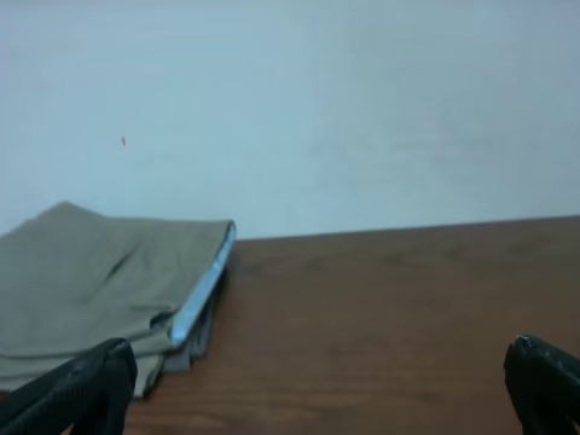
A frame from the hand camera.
Q: Please report the distance between the lens and the spot at <465, 267>. Answer in centimetres.
A: Approximately 52.1 cm.
Q: distance camera the spot at <323, 326>
Answer in centimetres.
A: 42.8 cm from the camera.
Q: What depth would a depth sensor at the camera report for the spot at <531, 58>? Answer in centimetres.
A: 54.4 cm from the camera.
Q: What's the straight distance from the spot at <126, 322> over to the spot at <341, 236>? Answer in centimetres.
A: Somewhere around 35.5 cm.
Q: Which sits closer to the camera, the spot at <506, 106> or the spot at <195, 271>, in this frame?
A: The spot at <195, 271> is nearer.
Q: Please report the distance between the lens and the spot at <126, 322>. Answer in centimetres.
A: 38.2 cm from the camera.
